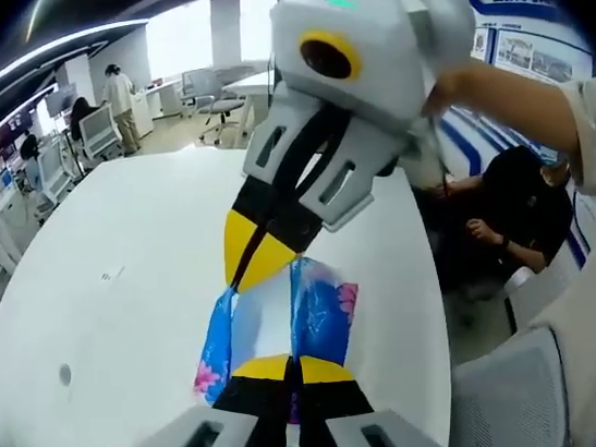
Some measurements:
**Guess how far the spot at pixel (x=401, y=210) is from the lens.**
45.9 cm

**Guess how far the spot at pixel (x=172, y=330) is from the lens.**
26.1 cm

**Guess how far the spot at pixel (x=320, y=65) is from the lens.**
7.6 cm

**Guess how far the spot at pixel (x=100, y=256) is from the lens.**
35.0 cm

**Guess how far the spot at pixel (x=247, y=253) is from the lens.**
13.0 cm

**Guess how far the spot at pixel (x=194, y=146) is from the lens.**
237.9 cm

